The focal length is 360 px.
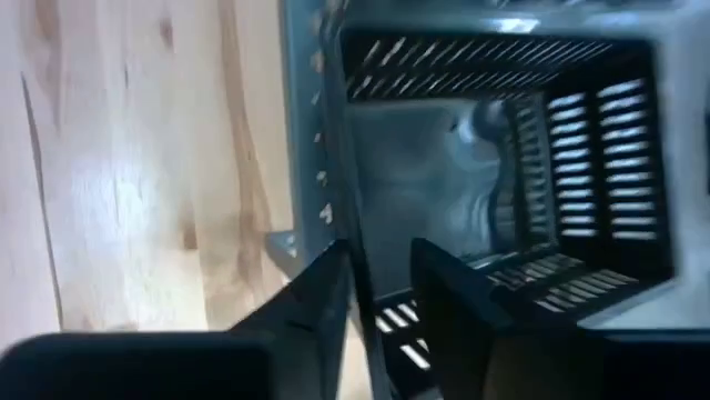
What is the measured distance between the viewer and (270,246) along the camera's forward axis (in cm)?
30.1

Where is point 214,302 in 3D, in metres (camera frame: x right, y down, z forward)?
(-0.110, 0.081, 0.287)

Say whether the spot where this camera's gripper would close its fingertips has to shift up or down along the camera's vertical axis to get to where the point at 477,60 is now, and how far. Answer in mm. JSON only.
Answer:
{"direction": "up", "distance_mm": 90}

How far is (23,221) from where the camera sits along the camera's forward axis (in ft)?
0.780

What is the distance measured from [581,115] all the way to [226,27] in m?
0.264

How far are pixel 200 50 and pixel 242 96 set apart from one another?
0.143 ft

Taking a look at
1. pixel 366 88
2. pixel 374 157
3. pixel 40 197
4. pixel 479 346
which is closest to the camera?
pixel 479 346

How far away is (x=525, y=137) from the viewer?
26.2cm

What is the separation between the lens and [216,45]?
0.276m

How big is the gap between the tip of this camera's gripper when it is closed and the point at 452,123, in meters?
0.156

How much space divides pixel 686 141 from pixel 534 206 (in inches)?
3.57

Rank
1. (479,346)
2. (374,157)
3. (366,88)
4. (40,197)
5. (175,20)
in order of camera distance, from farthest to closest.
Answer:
(175,20) → (40,197) → (374,157) → (366,88) → (479,346)

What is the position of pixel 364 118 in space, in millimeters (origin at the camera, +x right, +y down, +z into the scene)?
(6, -47, 208)

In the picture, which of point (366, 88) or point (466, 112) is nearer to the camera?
point (366, 88)

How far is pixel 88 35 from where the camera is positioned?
24.4 cm

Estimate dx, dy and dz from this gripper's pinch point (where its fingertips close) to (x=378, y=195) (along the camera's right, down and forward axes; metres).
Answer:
(0.004, -0.022, 0.108)

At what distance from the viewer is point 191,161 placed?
27.4cm

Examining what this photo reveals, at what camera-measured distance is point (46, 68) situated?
0.237 metres

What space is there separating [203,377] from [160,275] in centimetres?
27.1

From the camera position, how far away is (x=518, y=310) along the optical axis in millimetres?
65

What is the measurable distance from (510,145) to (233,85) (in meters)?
0.214

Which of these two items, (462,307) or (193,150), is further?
(193,150)

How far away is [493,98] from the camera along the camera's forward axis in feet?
0.806

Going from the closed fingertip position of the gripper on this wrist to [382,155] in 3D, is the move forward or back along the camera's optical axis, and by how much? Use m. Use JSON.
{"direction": "forward", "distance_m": 0.108}

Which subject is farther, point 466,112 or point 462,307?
point 466,112

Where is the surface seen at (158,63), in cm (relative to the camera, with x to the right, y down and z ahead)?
(-14.2, -9.9, 26.1)

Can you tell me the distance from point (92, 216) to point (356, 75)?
0.213 meters
